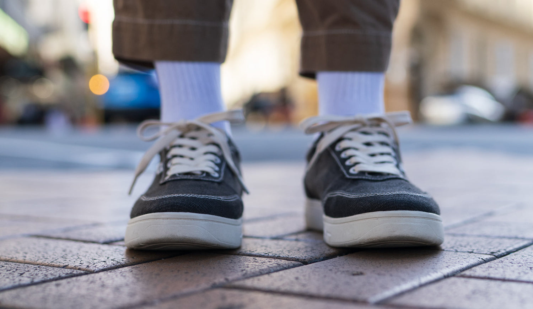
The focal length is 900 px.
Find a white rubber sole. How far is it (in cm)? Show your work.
Location: (377, 227)
Endpoints: (306, 222), (443, 232)
Size in pixels = sqrt((443 - 306)^2 + (232 - 222)^2) = 137 px
Real size ≈ 12.5 cm
Depth = focal length * real size / size in pixels = 900 * 12.5 / 137 = 82.1 cm
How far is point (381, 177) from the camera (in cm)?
87.6
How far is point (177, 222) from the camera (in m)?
0.820
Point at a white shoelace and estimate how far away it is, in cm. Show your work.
Location: (190, 146)
Endpoints: (144, 153), (226, 141)
Size in pixels = sqrt((226 - 144)^2 + (153 - 141)^2) = 83 px
Real size ≈ 8.5 cm
Depth = focal length * real size / size in pixels = 900 * 8.5 / 83 = 92.2 cm
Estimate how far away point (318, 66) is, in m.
0.962
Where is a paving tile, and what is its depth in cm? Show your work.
Location: (367, 274)
Endpoints: (231, 285), (493, 257)
Size in pixels = sqrt((493 - 231)^2 + (285 - 257)^2) = 263 px
Real size ≈ 21.7 cm
Depth = focal length * real size / size in pixels = 900 * 21.7 / 263 = 74.3 cm
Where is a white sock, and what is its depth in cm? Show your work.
Location: (189, 90)
Endpoints: (155, 70), (229, 124)
Size in pixels = sqrt((229 - 155)^2 + (124 - 70)^2) = 92 px
Real size ≈ 9.8 cm
Depth = focal length * real size / size in pixels = 900 * 9.8 / 92 = 95.9 cm
